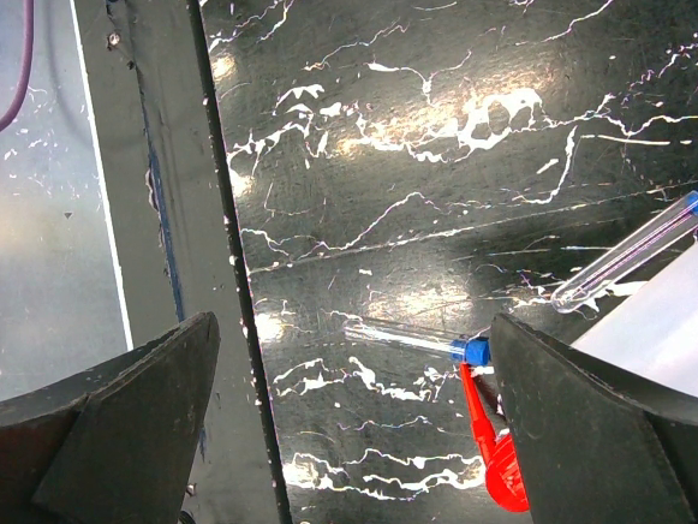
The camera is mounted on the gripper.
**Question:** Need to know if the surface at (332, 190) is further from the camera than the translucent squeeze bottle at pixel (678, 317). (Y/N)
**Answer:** Y.

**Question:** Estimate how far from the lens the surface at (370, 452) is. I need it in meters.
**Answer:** 0.285 meters.

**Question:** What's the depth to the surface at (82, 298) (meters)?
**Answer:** 0.412 meters.

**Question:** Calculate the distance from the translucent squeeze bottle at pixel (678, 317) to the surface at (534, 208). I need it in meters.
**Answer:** 0.084 meters.

